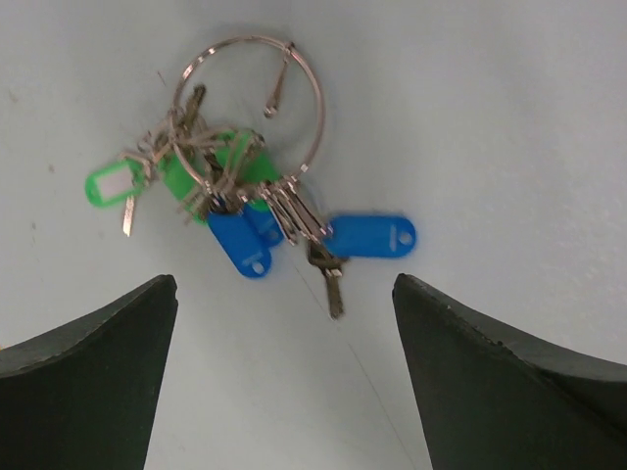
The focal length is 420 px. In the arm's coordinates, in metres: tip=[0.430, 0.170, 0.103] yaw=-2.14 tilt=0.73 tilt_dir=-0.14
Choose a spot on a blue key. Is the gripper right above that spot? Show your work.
Blue key: at (370, 235)
Where the gripper would land: (339, 234)
Gap right in the picture ~ 0.017 m
Gap up in the picture ~ 0.001 m
Picture right, in the arm's axes = (cos(yaw), sin(yaw)) = (cos(-2.14), sin(-2.14)) = (-0.539, -0.842)
Picture up, in the arm's axes = (-sin(yaw), cos(yaw)) = (0.842, -0.539)
Move = gap right * picture right + gap up * picture up = 0.017 * (-0.539, -0.842) + 0.001 * (0.842, -0.539) = (-0.008, -0.015) m
Goal = tip + move = (0.430, 0.170) + (-0.008, -0.015) = (0.422, 0.155) m
Length of the move = sqrt((-0.008)**2 + (-0.015)**2) = 0.017 m
Lined up (within 0.02 m)? 0.017 < 0.02, so yes
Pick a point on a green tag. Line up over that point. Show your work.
Green tag: at (114, 183)
Where the gripper would land: (339, 234)
Gap right in the picture ~ -0.147 m
Gap up in the picture ~ 0.021 m
Picture right, in the arm's axes = (cos(yaw), sin(yaw)) = (cos(-2.14), sin(-2.14)) = (-0.539, -0.842)
Picture up, in the arm's axes = (-sin(yaw), cos(yaw)) = (0.842, -0.539)
Move = gap right * picture right + gap up * picture up = -0.147 * (-0.539, -0.842) + 0.021 * (0.842, -0.539) = (0.097, 0.112) m
Goal = tip + move = (0.430, 0.170) + (0.097, 0.112) = (0.527, 0.282) m
Length of the move = sqrt(0.097**2 + 0.112**2) = 0.148 m
Lined up before the move (within 0.02 m)? 0.148 >= 0.02, so no
